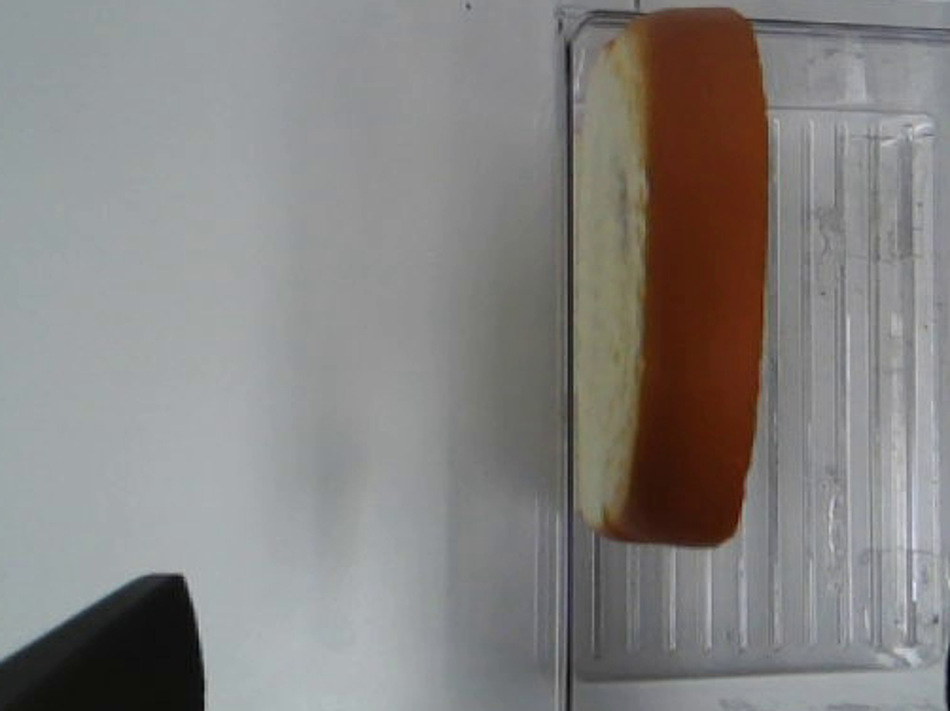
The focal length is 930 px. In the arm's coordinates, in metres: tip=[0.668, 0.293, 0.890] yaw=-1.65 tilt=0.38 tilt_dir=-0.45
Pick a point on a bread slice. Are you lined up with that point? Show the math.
Bread slice: at (674, 129)
Going straight down, the gripper lands at: (489, 489)
Gap right in the picture ~ 0.018 m
Gap up in the picture ~ 0.073 m
Picture right, in the arm's axes = (cos(yaw), sin(yaw)) = (cos(-1.65), sin(-1.65)) = (-0.079, -0.997)
Picture up, in the arm's axes = (-sin(yaw), cos(yaw)) = (0.997, -0.079)
Move = gap right * picture right + gap up * picture up = 0.018 * (-0.079, -0.997) + 0.073 * (0.997, -0.079) = (0.071, -0.024) m
New position = tip + move = (0.668, 0.293) + (0.071, -0.024) = (0.739, 0.269) m
Distance to move = sqrt(0.071**2 + (-0.024)**2) = 0.075 m
Lined up (within 0.02 m)? 0.075 >= 0.02, so no
